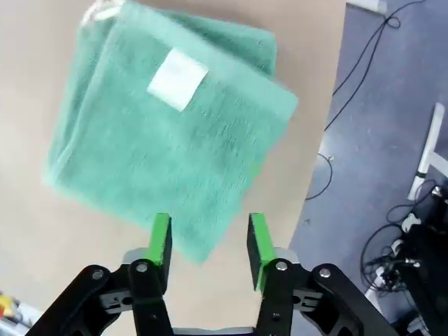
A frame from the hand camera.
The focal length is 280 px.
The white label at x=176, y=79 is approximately 30 mm in width.
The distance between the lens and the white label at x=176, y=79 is 188 mm.
